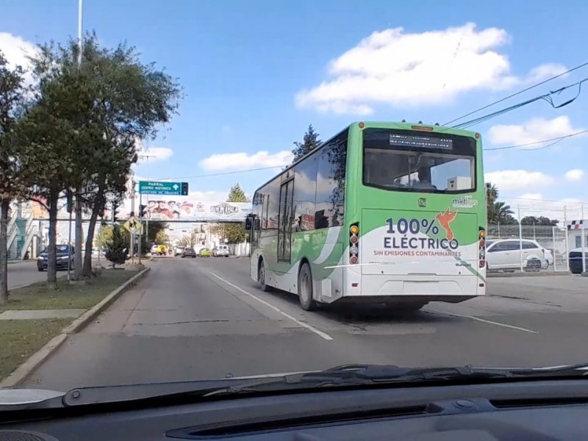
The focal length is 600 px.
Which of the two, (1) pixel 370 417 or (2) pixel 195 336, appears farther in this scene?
(2) pixel 195 336

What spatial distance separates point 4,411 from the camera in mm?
2715

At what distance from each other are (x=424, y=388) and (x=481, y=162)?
9.52m

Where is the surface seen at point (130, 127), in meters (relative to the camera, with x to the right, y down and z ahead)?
(-6.40, -3.64, 23.62)

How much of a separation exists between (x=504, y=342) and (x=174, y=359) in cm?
515

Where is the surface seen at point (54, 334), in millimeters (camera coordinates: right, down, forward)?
(-3937, 1875, 9906)

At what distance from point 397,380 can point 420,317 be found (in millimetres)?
10251

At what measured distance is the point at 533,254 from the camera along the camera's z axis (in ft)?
102

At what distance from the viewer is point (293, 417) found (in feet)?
8.63

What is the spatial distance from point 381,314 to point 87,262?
543 inches

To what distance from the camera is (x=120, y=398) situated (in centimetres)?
283

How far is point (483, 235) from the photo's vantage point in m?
12.0

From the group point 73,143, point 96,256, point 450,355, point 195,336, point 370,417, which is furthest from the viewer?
point 96,256

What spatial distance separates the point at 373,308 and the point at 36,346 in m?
8.31

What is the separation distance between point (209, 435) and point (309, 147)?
49640mm

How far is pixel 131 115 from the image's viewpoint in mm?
22391

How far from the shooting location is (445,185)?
464 inches

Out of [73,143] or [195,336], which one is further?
[73,143]

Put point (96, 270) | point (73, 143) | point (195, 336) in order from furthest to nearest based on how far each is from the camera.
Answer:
point (96, 270)
point (73, 143)
point (195, 336)

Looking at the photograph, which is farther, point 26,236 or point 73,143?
point 26,236

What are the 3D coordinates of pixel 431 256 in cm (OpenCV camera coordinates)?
(263, 70, 1158)

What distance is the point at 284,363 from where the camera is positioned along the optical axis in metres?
7.95

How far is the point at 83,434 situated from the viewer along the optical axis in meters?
2.49
